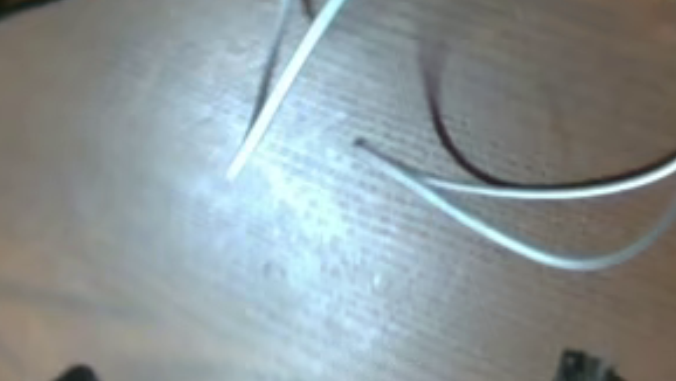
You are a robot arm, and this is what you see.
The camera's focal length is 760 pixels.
Can you tell how far the surface at <157, 59> is from the camera? Give it in cm. A rough figure will do. about 26 cm
Quick one: depth of the surface at <447, 230>? Give it in cm. A rough figure will do. about 27 cm
Checking: how far is the surface at <564, 94> from my camera right now? Give it in cm. A rough figure will do. about 24 cm
How far are the surface at <157, 59> and the surface at <564, 94> from each other? Give it in cm. A rough figure will do. about 14 cm
